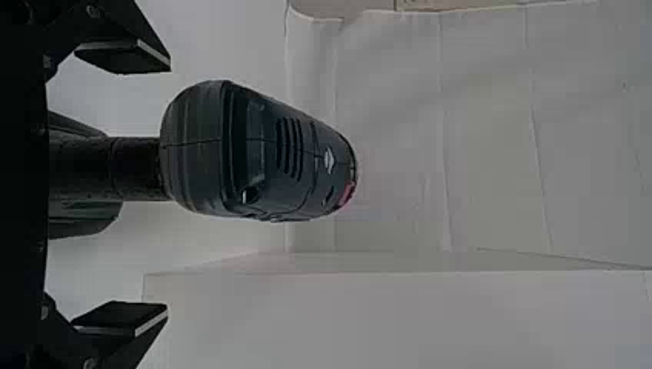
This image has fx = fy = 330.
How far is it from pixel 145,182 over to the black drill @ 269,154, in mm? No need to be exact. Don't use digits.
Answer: Sixty-eight millimetres
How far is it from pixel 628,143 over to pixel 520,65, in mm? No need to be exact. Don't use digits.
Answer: Three hundred twenty-eight millimetres
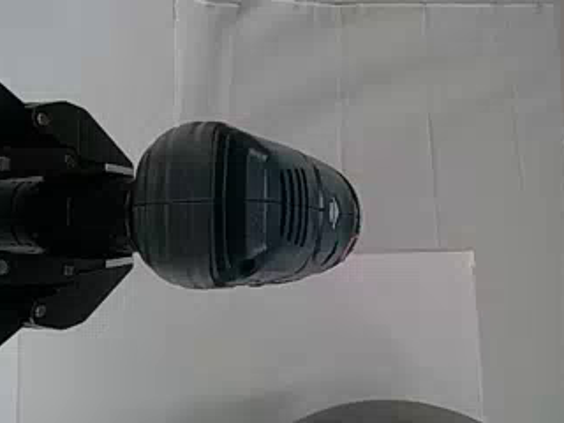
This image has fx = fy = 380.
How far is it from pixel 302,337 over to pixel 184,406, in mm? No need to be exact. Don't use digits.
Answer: One hundred sixteen millimetres
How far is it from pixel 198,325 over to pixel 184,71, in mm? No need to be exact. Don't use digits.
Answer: Eight hundred five millimetres
